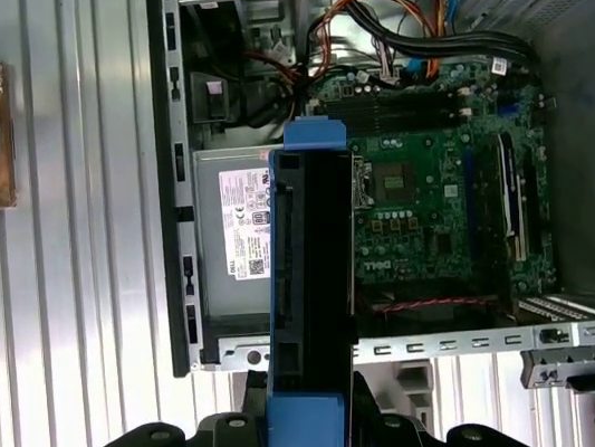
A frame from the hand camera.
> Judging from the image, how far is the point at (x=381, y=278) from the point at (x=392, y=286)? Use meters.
Approximately 0.063 m.
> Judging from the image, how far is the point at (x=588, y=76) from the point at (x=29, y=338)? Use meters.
Approximately 0.606 m.
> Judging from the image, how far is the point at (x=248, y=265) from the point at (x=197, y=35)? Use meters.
Approximately 0.205 m.
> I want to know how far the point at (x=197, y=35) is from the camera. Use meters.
Approximately 0.370 m.
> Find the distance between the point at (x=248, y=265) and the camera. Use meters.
Approximately 0.313 m.
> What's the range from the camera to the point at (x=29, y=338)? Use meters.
Approximately 0.471 m.
